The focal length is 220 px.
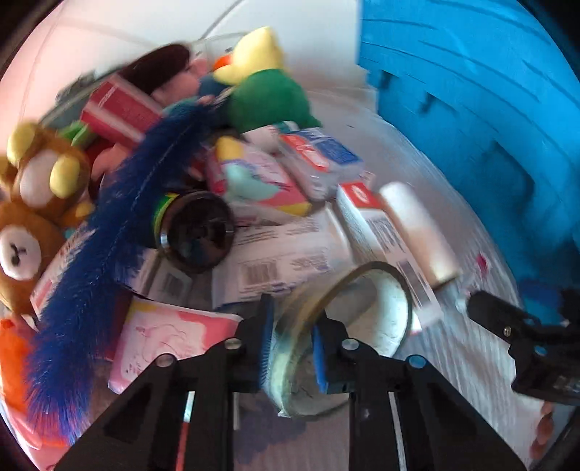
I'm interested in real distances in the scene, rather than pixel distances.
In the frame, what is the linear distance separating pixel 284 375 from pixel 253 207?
11.1cm

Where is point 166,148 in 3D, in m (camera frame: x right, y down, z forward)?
(-0.092, -0.073, 0.138)

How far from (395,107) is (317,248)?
0.326 metres

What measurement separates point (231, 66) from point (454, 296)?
362 millimetres

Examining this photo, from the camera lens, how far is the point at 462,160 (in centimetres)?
20.7

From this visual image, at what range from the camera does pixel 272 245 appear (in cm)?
16.2

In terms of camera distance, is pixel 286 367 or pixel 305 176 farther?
pixel 305 176

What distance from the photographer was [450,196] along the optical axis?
243 mm

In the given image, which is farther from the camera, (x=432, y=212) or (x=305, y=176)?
(x=432, y=212)

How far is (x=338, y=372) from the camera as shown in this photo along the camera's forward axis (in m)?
0.067

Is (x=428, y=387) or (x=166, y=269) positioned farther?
(x=166, y=269)

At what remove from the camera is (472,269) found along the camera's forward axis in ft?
0.579

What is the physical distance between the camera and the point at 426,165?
0.282 meters

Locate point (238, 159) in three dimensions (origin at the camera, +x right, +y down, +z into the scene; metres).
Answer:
(-0.039, -0.066, 0.159)

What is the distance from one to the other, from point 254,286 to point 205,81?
0.958 ft

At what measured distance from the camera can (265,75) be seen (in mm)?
218

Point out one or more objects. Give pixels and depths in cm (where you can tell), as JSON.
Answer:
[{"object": "clear tape roll", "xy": [393, 314]}, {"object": "long blue feather", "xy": [109, 232], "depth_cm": 10.3}, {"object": "black-lidded jar", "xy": [197, 232], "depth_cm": 11.9}]

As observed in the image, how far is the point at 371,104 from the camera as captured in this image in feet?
1.377
